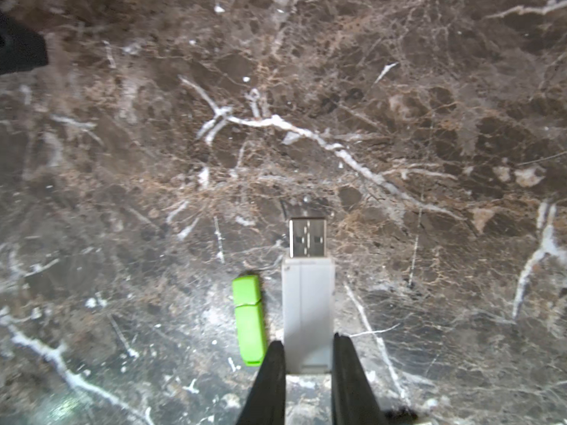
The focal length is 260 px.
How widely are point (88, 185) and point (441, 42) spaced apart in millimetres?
298

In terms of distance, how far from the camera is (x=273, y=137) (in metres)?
0.192

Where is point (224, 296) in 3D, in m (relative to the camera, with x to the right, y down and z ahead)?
(-0.045, 0.061, 0.207)

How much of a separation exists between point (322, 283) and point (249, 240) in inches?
4.55

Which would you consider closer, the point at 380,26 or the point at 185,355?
the point at 380,26

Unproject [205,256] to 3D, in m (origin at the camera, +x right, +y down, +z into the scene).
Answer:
(-0.061, 0.032, 0.211)

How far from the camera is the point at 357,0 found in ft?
0.562

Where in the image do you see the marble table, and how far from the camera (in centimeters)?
(459, 137), 15.5 centimeters

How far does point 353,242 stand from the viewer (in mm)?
176

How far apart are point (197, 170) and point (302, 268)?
150mm

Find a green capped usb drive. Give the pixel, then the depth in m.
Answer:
(250, 318), 0.191 m

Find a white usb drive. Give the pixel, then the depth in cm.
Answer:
[307,308], 9.3 cm

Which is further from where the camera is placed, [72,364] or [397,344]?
[72,364]

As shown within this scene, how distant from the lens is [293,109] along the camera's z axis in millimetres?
187

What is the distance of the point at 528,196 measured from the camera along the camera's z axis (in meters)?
0.145

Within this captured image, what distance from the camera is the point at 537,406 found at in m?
0.147

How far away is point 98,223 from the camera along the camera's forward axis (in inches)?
9.42

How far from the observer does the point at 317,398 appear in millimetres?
187

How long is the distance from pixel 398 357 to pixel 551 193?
0.138 meters

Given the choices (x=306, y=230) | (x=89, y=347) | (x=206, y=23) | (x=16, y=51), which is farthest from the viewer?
(x=89, y=347)
